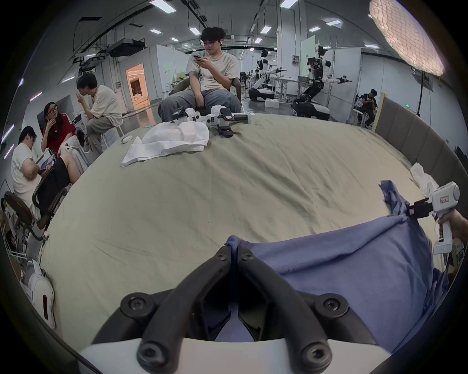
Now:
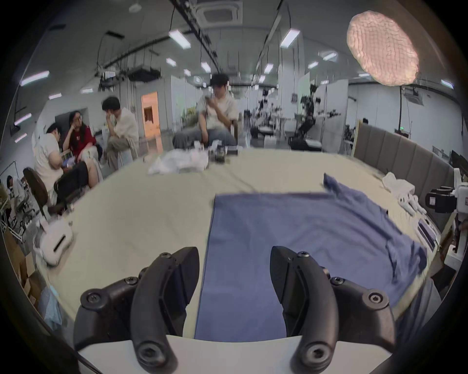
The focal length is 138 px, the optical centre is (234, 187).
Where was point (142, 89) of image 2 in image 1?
[126, 64]
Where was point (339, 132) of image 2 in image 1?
[348, 99]
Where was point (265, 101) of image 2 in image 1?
[264, 62]
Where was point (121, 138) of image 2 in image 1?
[100, 118]
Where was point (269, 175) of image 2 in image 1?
[305, 157]
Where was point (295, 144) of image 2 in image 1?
[302, 108]
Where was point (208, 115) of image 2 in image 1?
[202, 76]
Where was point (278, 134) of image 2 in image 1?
[280, 96]
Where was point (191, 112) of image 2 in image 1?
[182, 78]
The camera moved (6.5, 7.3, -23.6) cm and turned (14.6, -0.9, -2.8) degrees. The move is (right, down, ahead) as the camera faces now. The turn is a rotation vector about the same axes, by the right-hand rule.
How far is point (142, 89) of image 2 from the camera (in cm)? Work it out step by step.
Same point in image 1: (126, 64)
Lens distortion: too large to triangulate
Depth ≈ 484.4 cm
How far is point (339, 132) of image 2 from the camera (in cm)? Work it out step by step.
Same point in image 1: (348, 99)
Lens distortion: too large to triangulate
Depth ≈ 225.2 cm
